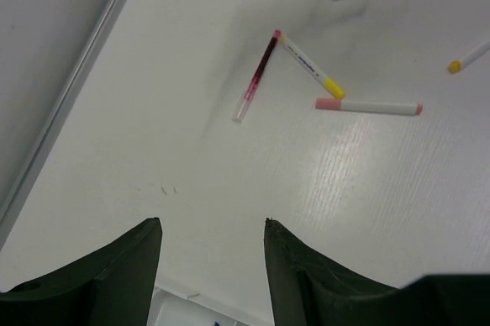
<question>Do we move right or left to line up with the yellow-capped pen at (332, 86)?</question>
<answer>right</answer>
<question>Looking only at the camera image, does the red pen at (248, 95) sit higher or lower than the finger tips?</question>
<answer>higher</answer>
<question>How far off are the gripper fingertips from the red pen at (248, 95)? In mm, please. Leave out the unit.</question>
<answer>335</answer>
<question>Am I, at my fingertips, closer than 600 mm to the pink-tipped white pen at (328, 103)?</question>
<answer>yes</answer>
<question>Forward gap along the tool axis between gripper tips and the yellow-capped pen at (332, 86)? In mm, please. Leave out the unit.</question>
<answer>285</answer>
